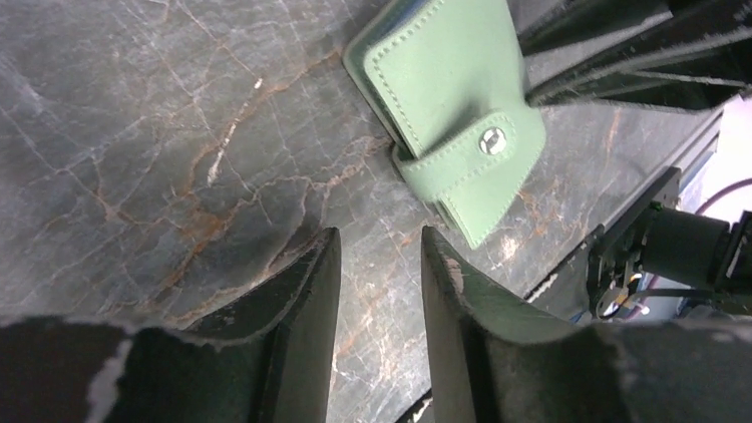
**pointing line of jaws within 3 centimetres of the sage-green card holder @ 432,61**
Nope.

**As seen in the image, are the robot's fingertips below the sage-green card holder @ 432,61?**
Yep.

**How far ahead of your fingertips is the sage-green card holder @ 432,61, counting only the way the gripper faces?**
Still 1.7 inches.

